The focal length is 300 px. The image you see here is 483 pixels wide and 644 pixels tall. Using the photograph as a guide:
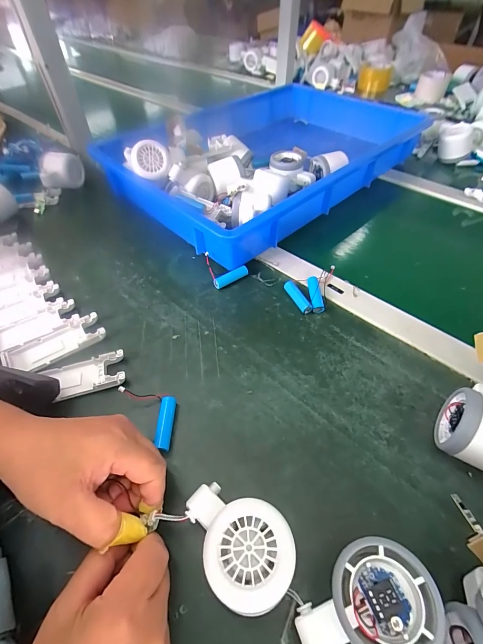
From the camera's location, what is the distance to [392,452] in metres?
0.278

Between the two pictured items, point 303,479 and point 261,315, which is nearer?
point 303,479

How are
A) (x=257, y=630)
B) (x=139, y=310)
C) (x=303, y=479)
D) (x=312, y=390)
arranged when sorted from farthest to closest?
1. (x=139, y=310)
2. (x=312, y=390)
3. (x=303, y=479)
4. (x=257, y=630)

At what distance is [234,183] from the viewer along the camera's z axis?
475 mm

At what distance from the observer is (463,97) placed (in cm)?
82.7

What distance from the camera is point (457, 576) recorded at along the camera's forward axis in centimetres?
22.0

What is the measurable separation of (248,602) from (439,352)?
30.0cm

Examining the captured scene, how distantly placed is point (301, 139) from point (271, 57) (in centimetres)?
54.6

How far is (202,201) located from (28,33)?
47.2cm

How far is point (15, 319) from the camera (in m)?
0.375

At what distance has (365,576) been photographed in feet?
0.613

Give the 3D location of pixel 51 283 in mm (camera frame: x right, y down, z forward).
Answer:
(-250, -51, 401)

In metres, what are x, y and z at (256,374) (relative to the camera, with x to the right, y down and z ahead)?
(0.016, 0.057, 0.331)

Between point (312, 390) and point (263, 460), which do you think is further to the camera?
point (312, 390)

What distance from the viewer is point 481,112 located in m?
0.724

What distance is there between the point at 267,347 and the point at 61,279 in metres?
0.297

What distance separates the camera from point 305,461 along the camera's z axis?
274 millimetres

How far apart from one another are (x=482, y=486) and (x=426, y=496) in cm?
5.0

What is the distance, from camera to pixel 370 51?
103.7cm

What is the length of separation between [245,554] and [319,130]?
0.850 meters

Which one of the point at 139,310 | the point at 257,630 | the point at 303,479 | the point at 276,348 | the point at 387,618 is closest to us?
the point at 387,618

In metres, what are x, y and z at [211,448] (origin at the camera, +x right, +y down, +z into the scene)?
(-0.028, 0.117, 0.283)

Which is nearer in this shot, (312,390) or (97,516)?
(97,516)
